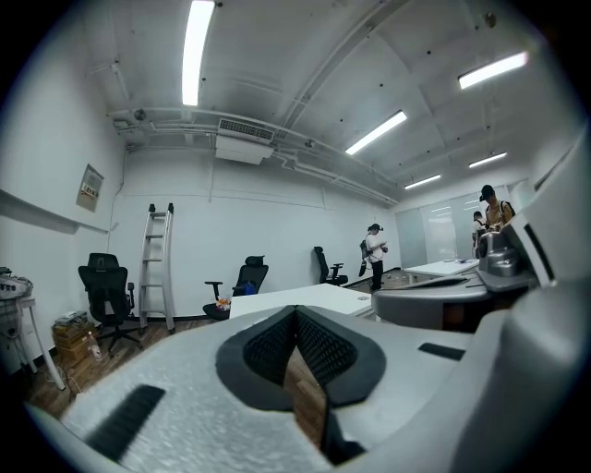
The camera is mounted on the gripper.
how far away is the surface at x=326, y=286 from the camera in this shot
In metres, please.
Roughly 1.08 m from the viewpoint.
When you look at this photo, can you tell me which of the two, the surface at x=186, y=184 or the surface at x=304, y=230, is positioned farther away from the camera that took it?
That would be the surface at x=304, y=230.
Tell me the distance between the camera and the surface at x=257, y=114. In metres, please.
About 1.92 m.
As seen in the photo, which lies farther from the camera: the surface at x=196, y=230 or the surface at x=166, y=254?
The more distant is the surface at x=196, y=230.
